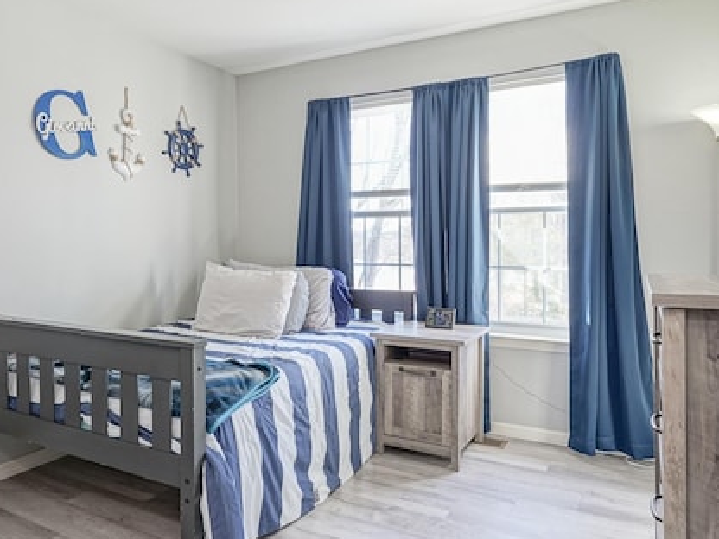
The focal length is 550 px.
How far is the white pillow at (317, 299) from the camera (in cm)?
331.4
